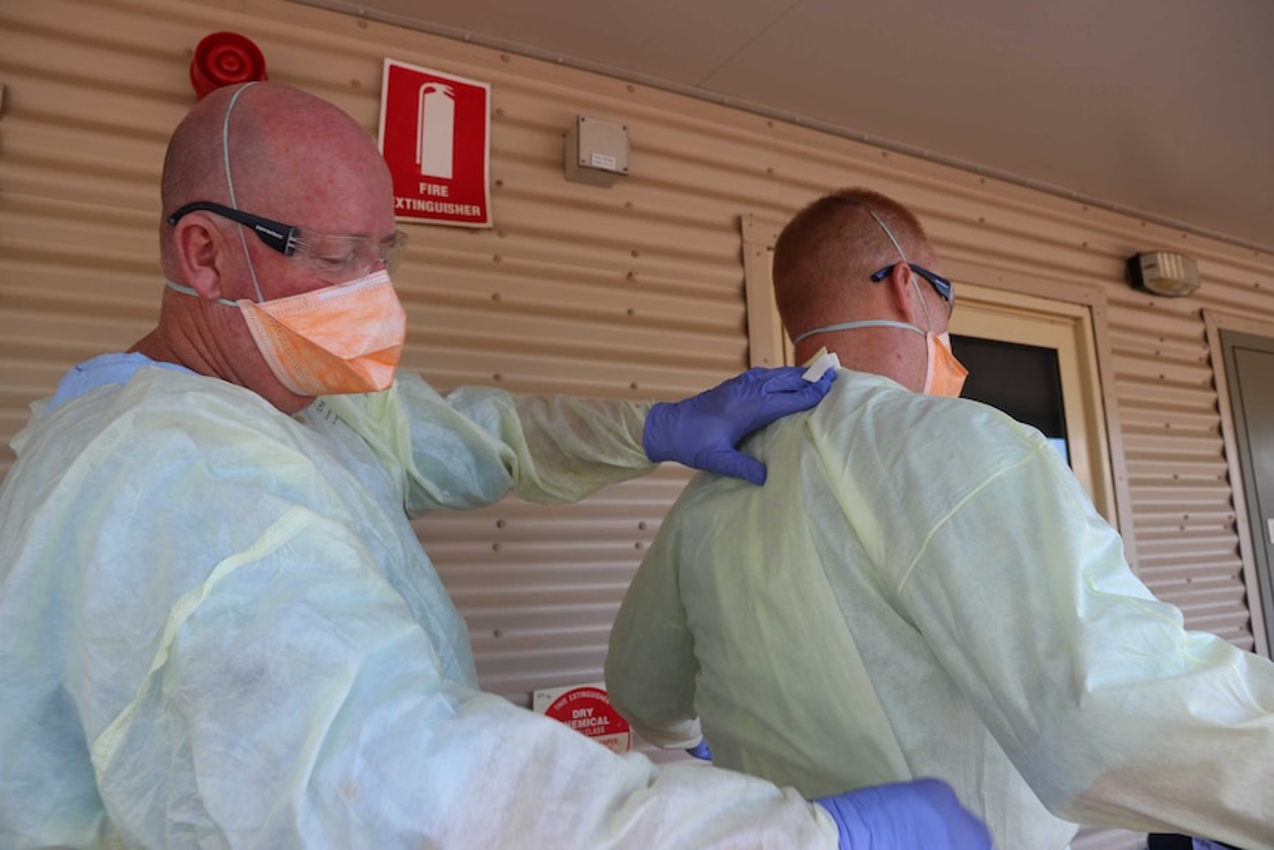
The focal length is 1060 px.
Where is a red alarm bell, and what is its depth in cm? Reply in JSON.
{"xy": [225, 62], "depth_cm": 128.6}
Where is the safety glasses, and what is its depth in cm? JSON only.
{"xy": [312, 243], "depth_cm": 84.5}
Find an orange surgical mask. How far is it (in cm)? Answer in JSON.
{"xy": [330, 336], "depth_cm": 85.9}
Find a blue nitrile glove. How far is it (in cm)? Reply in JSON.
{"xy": [729, 420], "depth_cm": 104.4}
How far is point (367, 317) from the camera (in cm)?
88.3
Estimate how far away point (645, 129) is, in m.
1.648
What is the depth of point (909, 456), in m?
0.780
